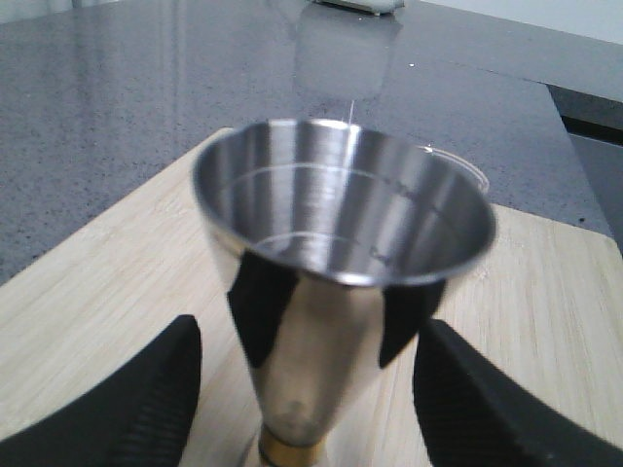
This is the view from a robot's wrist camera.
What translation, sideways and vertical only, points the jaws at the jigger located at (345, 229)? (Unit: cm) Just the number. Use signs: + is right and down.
[0.7, -3.4]
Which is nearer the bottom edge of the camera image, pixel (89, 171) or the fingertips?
the fingertips
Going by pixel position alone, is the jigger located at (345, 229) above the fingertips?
yes
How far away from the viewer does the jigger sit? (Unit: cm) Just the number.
10.0
